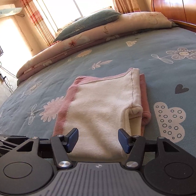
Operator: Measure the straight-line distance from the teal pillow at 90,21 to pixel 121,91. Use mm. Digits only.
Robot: 940
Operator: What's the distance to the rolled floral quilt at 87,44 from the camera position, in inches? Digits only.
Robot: 38.2
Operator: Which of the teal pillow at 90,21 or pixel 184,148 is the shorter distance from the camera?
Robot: pixel 184,148
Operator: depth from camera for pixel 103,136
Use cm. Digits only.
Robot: 19.6
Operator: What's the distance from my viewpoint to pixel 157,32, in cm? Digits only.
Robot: 67.7
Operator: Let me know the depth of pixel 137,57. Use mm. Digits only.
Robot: 464
